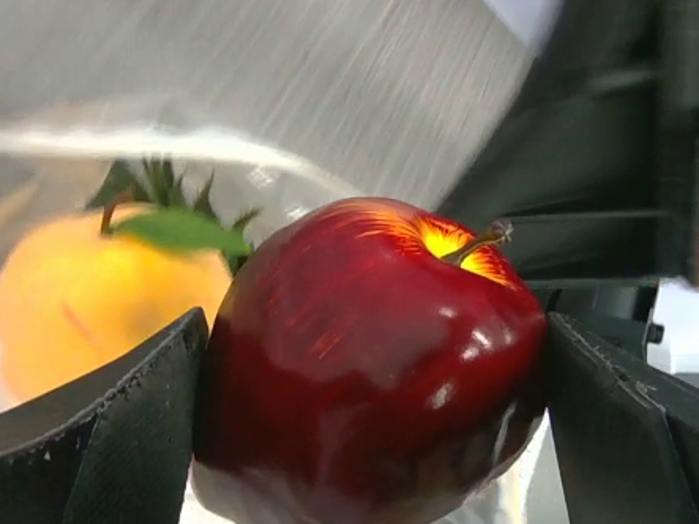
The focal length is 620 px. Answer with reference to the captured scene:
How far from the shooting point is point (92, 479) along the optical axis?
3.56 inches

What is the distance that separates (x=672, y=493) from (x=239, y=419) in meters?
0.081

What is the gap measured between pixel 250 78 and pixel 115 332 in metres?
0.276

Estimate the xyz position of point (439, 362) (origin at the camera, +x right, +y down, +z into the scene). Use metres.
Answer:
(0.017, 0.019, 0.116)

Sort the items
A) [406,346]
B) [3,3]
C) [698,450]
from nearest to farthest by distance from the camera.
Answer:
[698,450]
[406,346]
[3,3]

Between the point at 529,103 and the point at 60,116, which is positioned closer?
the point at 529,103

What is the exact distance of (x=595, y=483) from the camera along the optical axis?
0.109 metres

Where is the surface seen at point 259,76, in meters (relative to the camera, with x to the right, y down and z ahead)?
(-0.063, -0.130, 0.437)

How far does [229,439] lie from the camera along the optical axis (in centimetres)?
13.1

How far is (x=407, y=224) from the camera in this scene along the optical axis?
0.439 feet

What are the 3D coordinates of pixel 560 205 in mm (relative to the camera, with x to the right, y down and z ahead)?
(63, -17, 179)

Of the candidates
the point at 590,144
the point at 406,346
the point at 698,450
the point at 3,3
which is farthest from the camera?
the point at 3,3

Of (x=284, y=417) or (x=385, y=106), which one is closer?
(x=284, y=417)

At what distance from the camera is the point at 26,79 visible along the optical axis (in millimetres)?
360

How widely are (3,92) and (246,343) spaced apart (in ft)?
0.996

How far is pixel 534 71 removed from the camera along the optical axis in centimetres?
17.6

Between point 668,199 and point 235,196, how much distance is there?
0.991 ft

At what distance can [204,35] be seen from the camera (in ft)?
1.372

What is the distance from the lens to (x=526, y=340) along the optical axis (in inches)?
5.00

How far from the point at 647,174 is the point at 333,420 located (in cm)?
11.6

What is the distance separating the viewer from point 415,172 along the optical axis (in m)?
0.501

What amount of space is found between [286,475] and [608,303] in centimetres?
33.4

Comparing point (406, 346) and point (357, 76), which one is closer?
point (406, 346)
